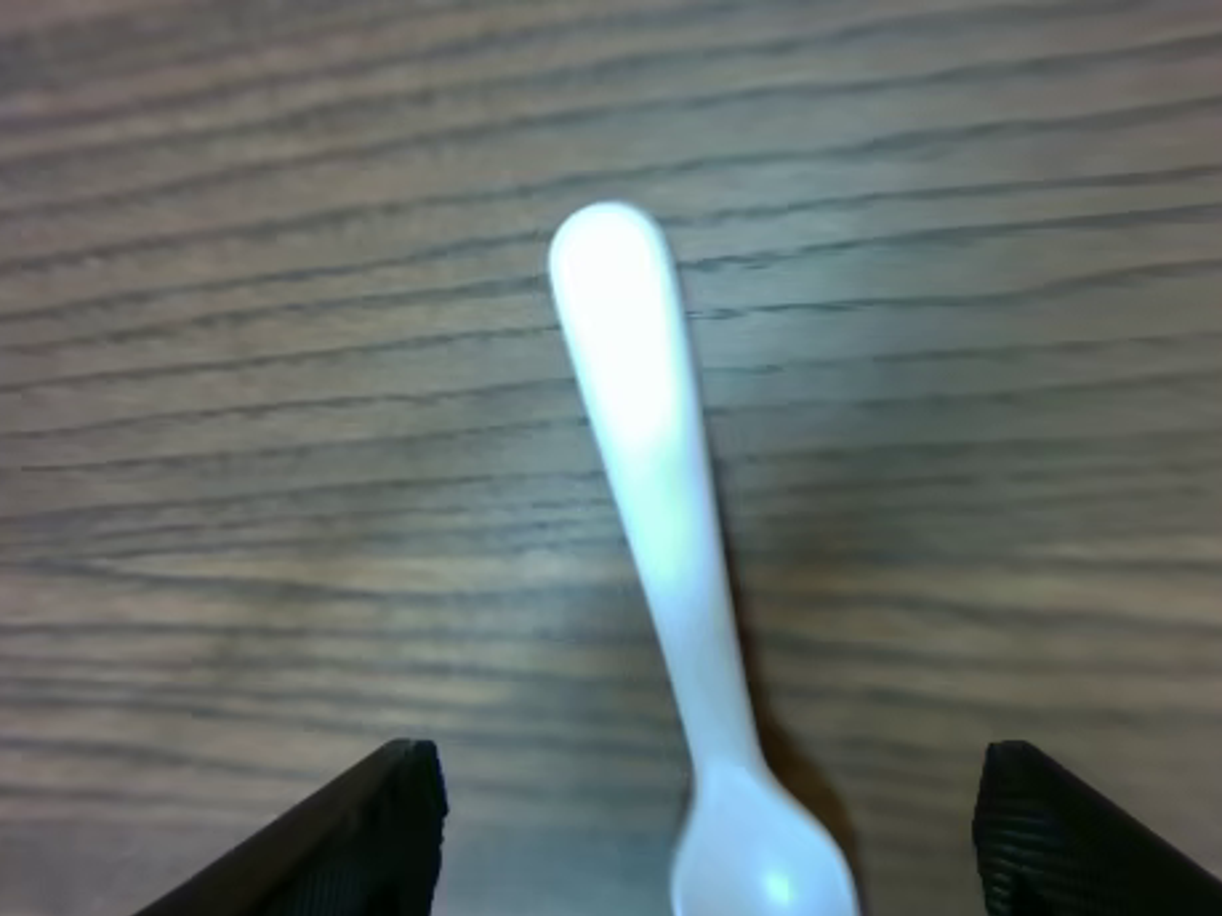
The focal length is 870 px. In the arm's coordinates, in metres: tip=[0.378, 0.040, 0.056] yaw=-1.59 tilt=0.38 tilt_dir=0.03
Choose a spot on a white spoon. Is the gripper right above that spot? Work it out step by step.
White spoon: at (765, 896)
Spot straight below the gripper: (702, 651)
Gap right in the image ≈ 0.012 m
Gap up in the image ≈ -0.044 m
Image right, in the arm's axes = (cos(yaw), sin(yaw)) = (cos(-1.59), sin(-1.59)) = (-0.019, -1.000)
Image up, in the arm's axes = (-sin(yaw), cos(yaw)) = (1.000, -0.019)
Move = gap right × image right + gap up × image up = 0.012 × (-0.019, -1.000) + (-0.044) × (1.000, -0.019) = (-0.044, -0.011) m
New position = tip + move = (0.378, 0.040) + (-0.044, -0.011) = (0.334, 0.029) m
Distance to move = √((-0.044)² + (-0.011)²) = 0.045 m
Lined up (within 0.02 m)? 0.045 ≥ 0.02, so no
